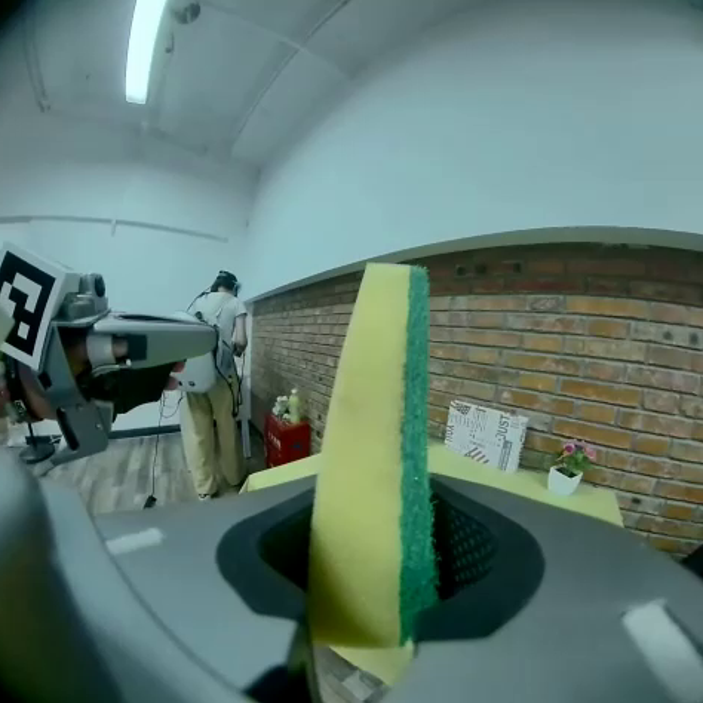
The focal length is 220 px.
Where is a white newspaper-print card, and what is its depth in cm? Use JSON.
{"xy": [487, 435], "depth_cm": 64.1}
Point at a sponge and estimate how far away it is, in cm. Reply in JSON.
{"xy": [384, 390], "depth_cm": 9.3}
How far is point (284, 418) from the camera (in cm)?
143.0
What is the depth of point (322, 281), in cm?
132.2
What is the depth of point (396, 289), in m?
0.11
